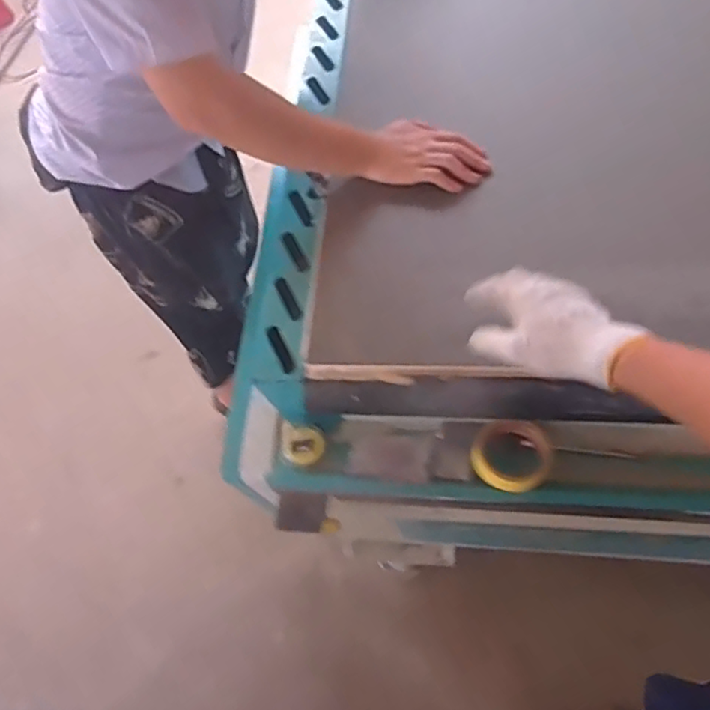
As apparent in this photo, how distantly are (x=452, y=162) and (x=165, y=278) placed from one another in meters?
0.571

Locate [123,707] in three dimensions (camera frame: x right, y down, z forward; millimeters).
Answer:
(-546, 828, 1398)

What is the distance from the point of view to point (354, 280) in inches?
31.65

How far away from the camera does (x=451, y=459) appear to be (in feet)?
2.654

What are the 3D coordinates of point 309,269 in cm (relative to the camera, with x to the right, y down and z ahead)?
(-6.3, -11.8, 82.2)

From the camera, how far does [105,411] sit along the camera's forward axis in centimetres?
186.3

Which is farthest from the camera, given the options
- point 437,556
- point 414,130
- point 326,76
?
point 437,556

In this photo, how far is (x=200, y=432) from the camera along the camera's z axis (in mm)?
1658

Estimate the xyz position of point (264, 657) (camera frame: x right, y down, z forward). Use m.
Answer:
(-0.217, 0.718, 1.427)

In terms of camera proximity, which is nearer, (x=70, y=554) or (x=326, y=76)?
(x=326, y=76)

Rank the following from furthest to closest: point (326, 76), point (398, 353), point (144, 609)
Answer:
point (144, 609), point (326, 76), point (398, 353)

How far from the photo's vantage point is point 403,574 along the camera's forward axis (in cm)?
140.9

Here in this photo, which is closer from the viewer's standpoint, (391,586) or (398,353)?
(398,353)

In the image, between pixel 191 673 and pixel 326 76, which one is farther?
pixel 191 673

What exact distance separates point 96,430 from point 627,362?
1704mm

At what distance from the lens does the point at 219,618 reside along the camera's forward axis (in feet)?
4.793

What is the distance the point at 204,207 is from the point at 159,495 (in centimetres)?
88.8

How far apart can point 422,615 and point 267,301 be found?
2.928ft

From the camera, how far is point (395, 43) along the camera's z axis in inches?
44.16

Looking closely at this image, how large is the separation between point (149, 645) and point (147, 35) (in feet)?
4.443

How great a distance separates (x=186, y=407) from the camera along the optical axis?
1.756m

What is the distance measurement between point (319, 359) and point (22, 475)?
1496 millimetres

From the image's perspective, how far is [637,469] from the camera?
2.573ft
